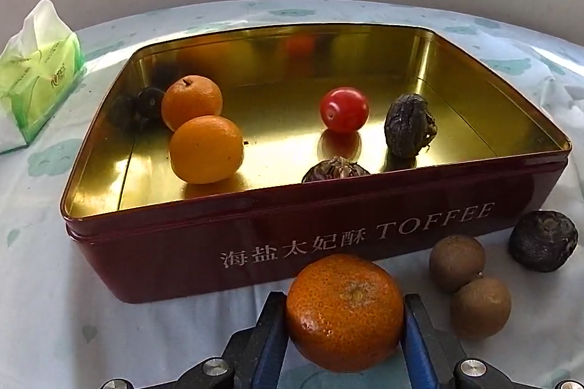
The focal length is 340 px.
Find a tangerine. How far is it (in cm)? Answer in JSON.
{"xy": [344, 326], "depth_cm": 10.0}
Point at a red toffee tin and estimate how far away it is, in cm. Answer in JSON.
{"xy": [318, 237], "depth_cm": 12.7}
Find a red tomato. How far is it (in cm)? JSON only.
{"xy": [344, 110], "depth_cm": 19.9}
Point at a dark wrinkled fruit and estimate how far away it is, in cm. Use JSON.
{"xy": [543, 247], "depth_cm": 14.2}
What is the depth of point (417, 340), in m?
0.09
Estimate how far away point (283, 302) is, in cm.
11.3
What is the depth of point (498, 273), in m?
0.15
